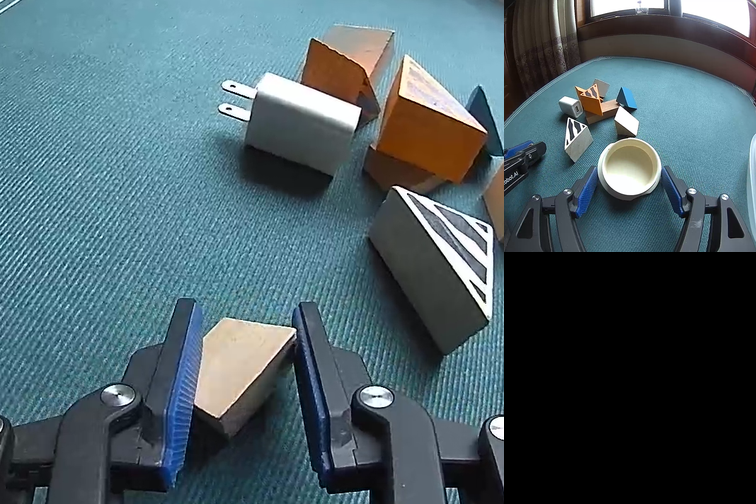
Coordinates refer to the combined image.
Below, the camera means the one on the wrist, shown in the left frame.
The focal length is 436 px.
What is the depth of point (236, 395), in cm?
10.2
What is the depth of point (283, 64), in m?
0.242
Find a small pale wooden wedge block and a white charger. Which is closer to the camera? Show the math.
Small pale wooden wedge block: pixel (243, 375), depth ≈ 10.6 cm
White charger: pixel (300, 131), depth ≈ 17.3 cm
Depths: 10.6 < 17.3
Closer: small pale wooden wedge block
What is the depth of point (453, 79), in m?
0.265
